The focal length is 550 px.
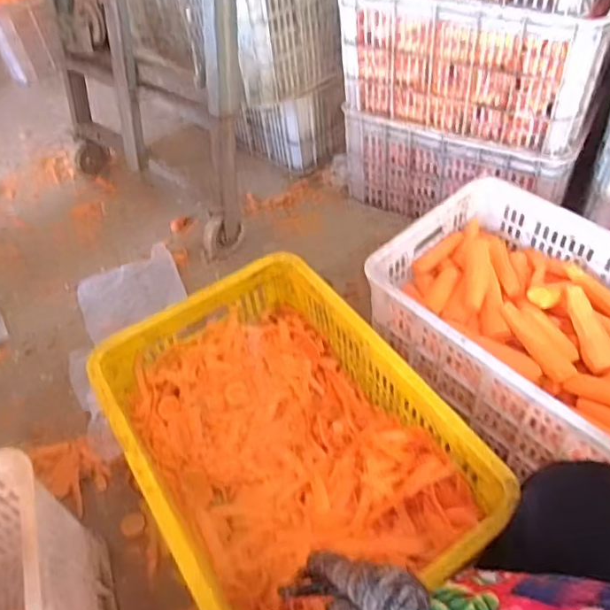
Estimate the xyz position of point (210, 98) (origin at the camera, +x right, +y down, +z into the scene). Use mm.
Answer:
(-187, -411, 1090)

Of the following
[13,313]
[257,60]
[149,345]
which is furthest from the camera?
[13,313]

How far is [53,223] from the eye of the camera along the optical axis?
150.9cm

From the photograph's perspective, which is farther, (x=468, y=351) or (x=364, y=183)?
(x=364, y=183)

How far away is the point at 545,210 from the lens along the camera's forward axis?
97.9 centimetres

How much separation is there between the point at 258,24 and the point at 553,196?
710 millimetres

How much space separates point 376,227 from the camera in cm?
141.9

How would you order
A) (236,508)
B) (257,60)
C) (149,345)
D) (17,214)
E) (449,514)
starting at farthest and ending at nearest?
(17,214) > (257,60) > (149,345) > (236,508) > (449,514)

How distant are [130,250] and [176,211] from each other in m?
0.159

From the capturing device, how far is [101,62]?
126.0 centimetres

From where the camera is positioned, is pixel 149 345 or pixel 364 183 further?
pixel 364 183

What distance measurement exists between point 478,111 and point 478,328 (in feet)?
1.521

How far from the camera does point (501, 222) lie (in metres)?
1.054

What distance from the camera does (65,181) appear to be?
1.620 meters

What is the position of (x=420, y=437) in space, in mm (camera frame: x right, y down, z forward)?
(163, 185, 768)

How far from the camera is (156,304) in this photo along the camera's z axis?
1265mm

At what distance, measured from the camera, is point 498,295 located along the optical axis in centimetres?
92.6

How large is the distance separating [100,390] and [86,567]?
0.844ft

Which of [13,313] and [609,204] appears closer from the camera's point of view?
[609,204]

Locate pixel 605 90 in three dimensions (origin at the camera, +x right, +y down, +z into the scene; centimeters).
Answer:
(67.8, -48.4, 119.7)

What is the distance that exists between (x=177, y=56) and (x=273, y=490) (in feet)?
3.738

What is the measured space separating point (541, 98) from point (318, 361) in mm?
640

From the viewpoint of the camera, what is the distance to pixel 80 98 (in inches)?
58.37
